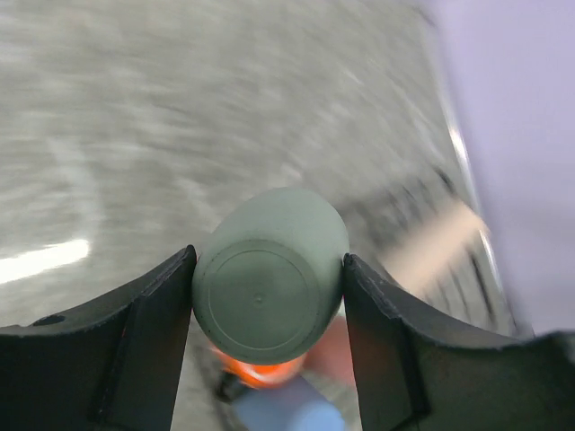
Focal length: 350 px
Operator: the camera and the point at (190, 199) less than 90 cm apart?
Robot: yes
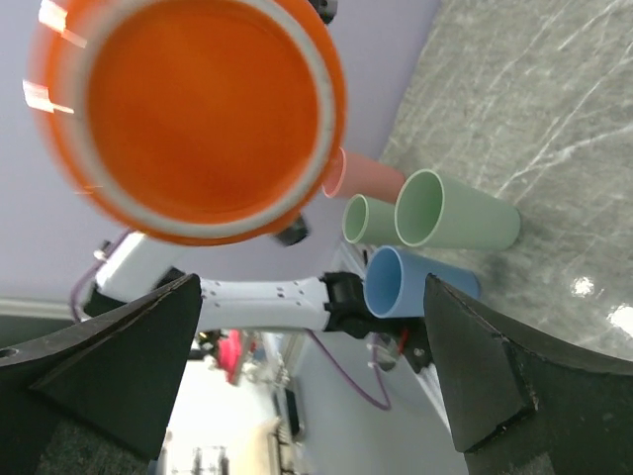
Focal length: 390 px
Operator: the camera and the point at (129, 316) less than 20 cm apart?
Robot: yes
